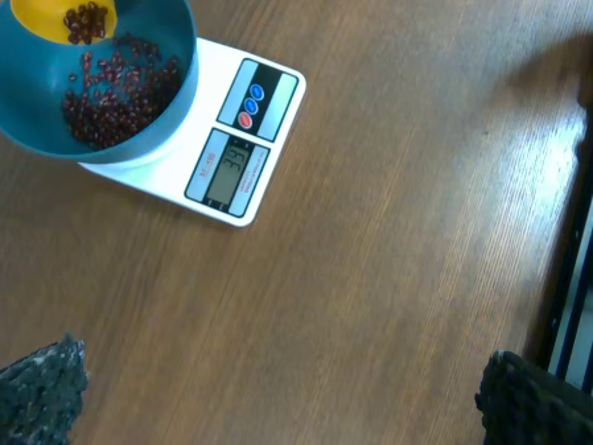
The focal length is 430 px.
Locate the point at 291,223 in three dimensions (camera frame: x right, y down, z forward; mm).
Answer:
(-5, 1, 381)

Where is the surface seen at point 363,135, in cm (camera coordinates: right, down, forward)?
(6.2, -8.0, 39.4)

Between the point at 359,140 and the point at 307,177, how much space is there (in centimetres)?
6.0

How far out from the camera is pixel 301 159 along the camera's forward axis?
0.392m

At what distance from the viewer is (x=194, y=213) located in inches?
15.25

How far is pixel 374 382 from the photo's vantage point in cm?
35.0

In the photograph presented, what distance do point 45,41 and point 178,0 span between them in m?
0.130

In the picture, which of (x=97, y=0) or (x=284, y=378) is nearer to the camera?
(x=97, y=0)

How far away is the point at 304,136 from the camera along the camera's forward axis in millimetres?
397

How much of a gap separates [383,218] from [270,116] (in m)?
0.136

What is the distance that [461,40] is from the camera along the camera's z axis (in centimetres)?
40.9

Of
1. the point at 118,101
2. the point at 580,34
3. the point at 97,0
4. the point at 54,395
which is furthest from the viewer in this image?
the point at 580,34

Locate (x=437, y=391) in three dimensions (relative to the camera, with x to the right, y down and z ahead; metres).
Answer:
(0.114, 0.136, 0.346)

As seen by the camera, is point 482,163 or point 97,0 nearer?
point 97,0

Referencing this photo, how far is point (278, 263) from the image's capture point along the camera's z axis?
0.374m

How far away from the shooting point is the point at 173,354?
0.363 metres

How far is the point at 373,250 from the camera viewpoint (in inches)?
14.66

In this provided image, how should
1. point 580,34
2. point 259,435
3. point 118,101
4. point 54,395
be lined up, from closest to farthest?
point 54,395 < point 259,435 < point 118,101 < point 580,34

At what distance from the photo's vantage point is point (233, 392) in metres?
0.354

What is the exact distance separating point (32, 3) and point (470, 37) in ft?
1.210

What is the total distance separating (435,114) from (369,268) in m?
0.156

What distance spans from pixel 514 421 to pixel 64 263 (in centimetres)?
39.1
